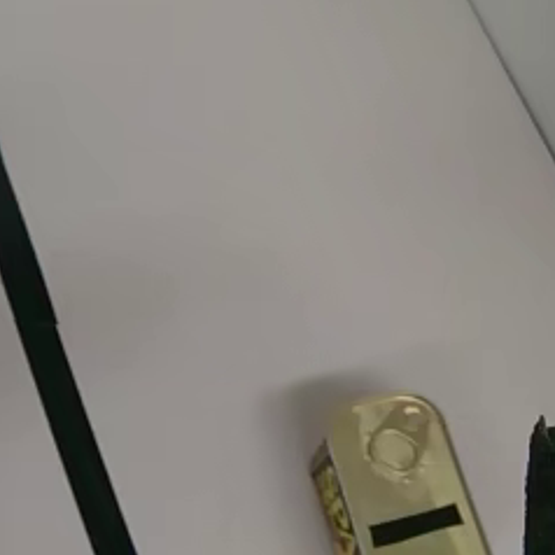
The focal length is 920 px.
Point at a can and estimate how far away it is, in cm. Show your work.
Position in the image: (404, 528)
Opposite edges: (332, 532), (465, 488)
Size in pixels = √((465 − 332)² + (532 − 488)²) = 140 px
Actual size ≈ 6.2 cm
Distance from the camera = focal length × actual size / size in pixels = 920 × 6.2 / 140 = 40.7 cm
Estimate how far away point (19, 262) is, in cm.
45.6
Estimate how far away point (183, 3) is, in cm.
53.0
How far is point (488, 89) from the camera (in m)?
0.548
